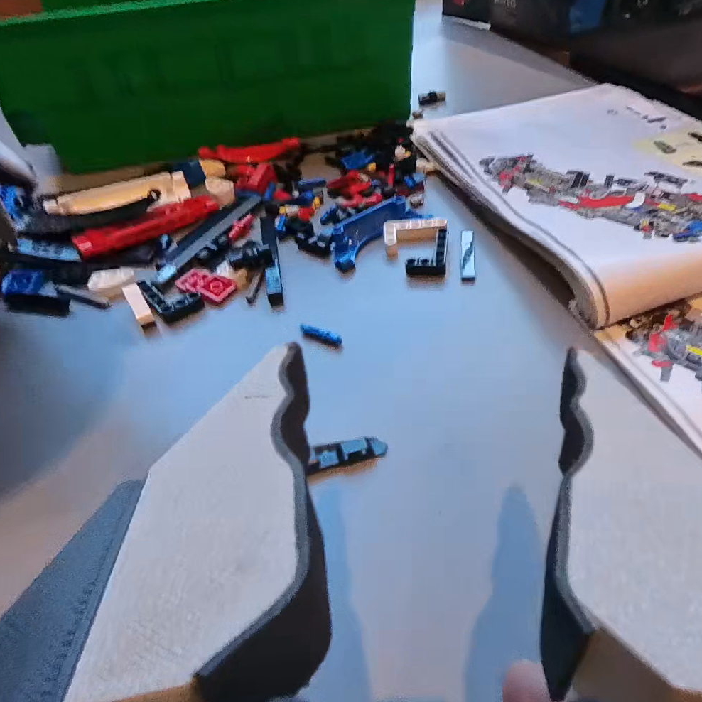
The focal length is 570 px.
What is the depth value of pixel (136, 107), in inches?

17.8 inches.

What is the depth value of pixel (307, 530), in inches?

3.2 inches.

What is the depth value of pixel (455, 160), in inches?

15.7 inches.

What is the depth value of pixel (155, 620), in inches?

2.8 inches.

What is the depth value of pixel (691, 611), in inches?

2.5 inches.

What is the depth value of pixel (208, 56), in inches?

17.1 inches.

